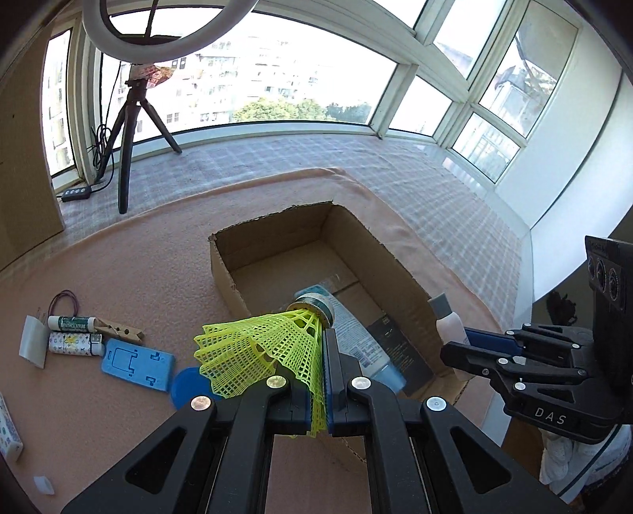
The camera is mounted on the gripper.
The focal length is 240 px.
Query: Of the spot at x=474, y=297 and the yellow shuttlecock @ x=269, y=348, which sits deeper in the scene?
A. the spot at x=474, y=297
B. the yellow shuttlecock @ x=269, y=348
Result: A
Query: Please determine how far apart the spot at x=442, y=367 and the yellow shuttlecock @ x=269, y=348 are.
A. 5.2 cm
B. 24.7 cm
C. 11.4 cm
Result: B
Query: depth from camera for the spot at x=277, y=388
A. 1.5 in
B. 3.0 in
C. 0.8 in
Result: B
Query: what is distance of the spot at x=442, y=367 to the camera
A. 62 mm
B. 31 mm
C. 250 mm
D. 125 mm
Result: C
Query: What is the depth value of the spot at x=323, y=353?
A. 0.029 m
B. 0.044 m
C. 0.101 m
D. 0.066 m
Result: C
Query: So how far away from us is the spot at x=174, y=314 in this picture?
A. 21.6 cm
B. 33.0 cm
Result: A
